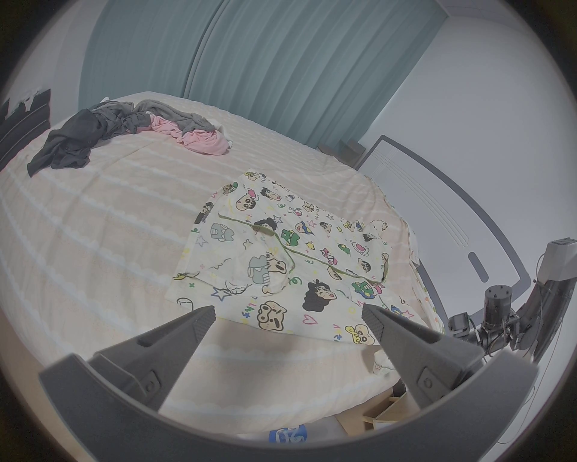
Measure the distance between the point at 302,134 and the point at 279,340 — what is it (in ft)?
5.345

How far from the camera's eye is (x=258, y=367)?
16.5 centimetres

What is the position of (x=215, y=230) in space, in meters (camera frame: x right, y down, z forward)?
(-0.135, -0.001, 0.275)

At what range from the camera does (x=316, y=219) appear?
0.467m

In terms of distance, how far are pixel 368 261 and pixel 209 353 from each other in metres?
0.412

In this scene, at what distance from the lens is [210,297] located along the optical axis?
0.199m

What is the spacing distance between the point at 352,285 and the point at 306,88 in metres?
1.527

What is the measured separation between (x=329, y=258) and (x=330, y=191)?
0.402 m

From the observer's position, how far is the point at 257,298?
0.232 meters

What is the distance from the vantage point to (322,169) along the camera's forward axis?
2.788 ft

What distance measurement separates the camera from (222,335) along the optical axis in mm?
175

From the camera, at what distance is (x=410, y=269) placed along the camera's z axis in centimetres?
51.9

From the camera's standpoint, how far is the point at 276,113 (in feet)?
3.918

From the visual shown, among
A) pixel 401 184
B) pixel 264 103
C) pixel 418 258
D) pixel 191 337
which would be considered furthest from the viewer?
pixel 264 103

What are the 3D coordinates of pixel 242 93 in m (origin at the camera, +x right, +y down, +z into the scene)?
(-0.385, -1.166, 1.025)

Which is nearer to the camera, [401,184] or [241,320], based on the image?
[241,320]

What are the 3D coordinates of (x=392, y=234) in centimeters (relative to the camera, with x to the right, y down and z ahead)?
(42.3, 1.6, 55.6)

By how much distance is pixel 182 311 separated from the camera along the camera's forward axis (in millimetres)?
168

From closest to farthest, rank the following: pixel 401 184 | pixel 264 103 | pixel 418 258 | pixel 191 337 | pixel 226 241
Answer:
pixel 191 337
pixel 226 241
pixel 418 258
pixel 401 184
pixel 264 103

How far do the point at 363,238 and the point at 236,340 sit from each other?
45.5 centimetres

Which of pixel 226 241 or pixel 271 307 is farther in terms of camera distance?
pixel 226 241

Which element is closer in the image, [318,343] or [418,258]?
[318,343]

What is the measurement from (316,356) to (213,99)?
172.1 cm
